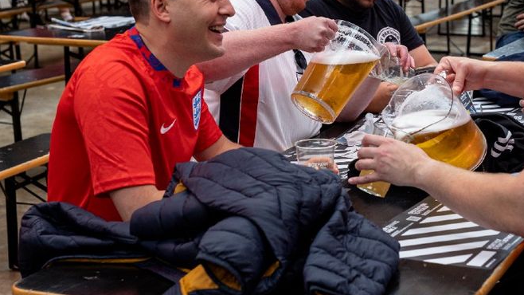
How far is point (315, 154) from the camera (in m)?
2.494
